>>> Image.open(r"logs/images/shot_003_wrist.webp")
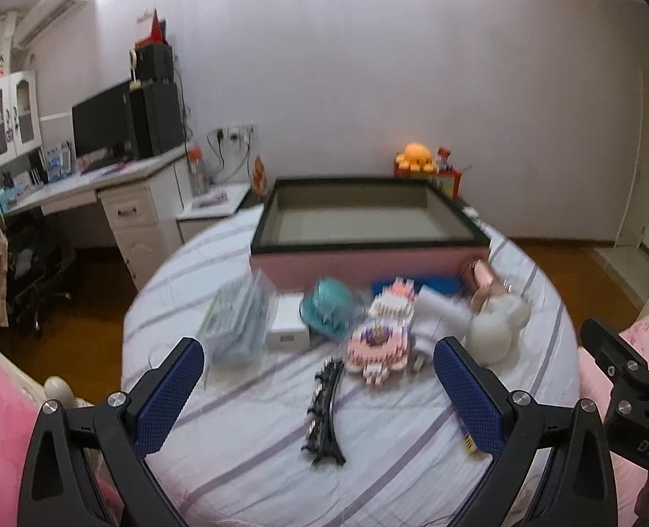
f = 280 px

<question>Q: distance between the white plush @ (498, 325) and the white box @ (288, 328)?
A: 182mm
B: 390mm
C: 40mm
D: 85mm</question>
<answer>A</answer>
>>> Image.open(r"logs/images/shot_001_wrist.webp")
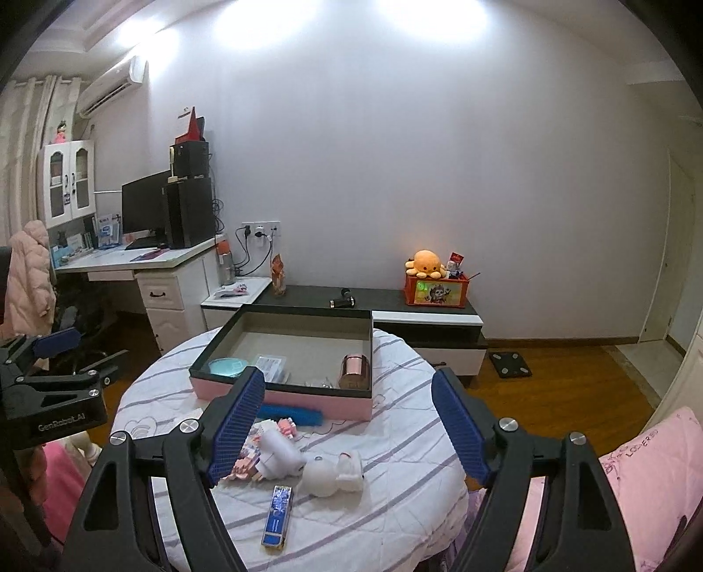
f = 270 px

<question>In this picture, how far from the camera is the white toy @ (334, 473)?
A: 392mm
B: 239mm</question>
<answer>B</answer>
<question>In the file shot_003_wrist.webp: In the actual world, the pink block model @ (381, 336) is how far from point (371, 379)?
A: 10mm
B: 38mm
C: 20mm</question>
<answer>B</answer>
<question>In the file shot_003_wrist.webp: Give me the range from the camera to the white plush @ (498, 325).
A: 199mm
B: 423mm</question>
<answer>A</answer>
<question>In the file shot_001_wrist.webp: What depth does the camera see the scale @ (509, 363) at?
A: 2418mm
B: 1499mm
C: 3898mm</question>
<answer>B</answer>
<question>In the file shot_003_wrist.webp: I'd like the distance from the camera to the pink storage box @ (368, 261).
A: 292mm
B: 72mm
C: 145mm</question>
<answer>A</answer>
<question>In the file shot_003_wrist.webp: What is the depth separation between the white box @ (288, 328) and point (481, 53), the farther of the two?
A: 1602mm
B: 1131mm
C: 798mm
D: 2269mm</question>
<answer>C</answer>
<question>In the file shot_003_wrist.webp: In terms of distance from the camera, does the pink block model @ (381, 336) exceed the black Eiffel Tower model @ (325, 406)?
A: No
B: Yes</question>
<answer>B</answer>
